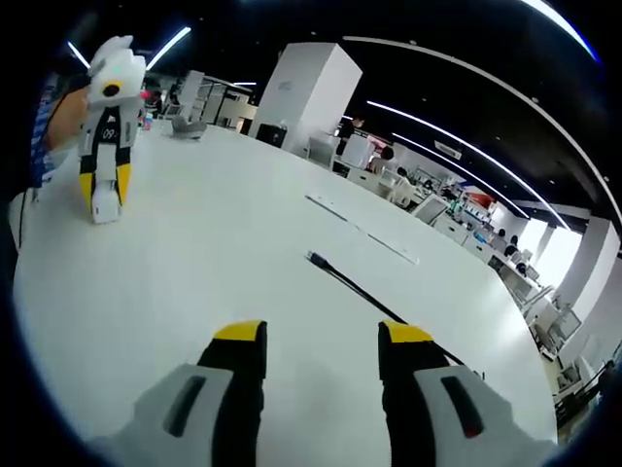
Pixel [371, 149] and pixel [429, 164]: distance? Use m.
2.85m
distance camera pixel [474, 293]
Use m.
0.38m
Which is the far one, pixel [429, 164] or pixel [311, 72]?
pixel [429, 164]
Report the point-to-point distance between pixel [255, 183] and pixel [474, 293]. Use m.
0.58m
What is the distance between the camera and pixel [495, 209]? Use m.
3.61m
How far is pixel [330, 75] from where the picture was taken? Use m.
2.51m
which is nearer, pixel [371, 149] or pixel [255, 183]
pixel [255, 183]
